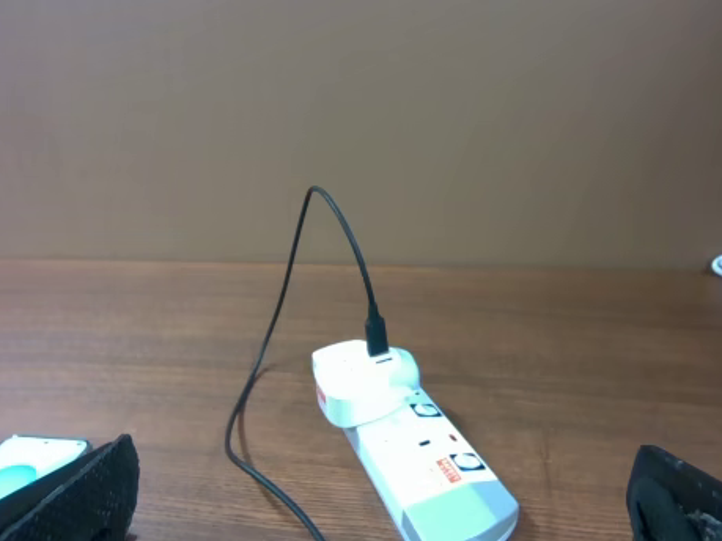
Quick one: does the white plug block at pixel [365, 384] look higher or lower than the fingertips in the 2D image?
higher
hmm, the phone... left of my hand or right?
left
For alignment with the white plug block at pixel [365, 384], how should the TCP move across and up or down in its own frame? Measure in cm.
left 1.3 centimeters, then down 13.0 centimeters
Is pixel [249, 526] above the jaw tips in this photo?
no
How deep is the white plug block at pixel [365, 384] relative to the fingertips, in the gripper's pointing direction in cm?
20.6 centimeters
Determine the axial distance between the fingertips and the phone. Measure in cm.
19.2 centimeters
